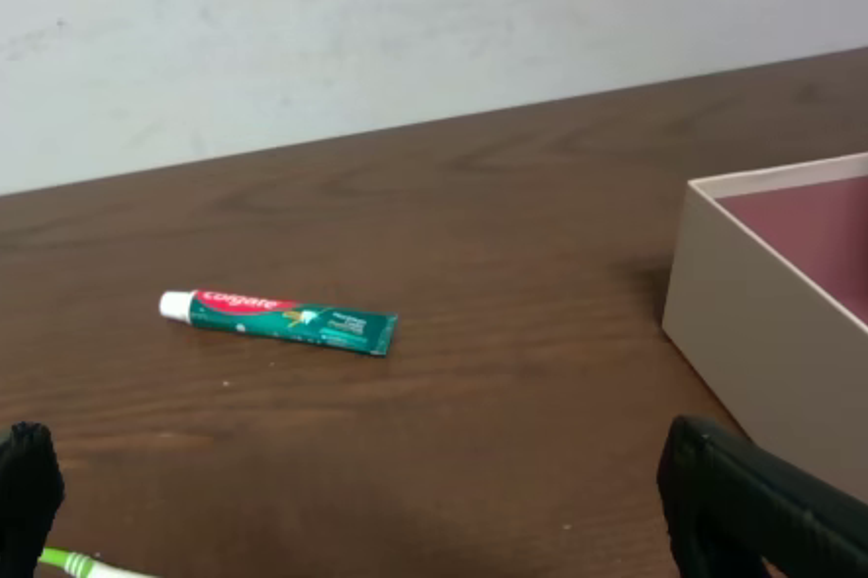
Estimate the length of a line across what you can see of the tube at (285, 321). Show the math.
Real size: about 14.7 cm
Endpoints: (159, 306), (391, 335)
Apparent size = sqrt((391 - 159)^2 + (335 - 306)^2) = 234 px
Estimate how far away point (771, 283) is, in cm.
26.1
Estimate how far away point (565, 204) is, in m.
0.470
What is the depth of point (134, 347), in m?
0.393
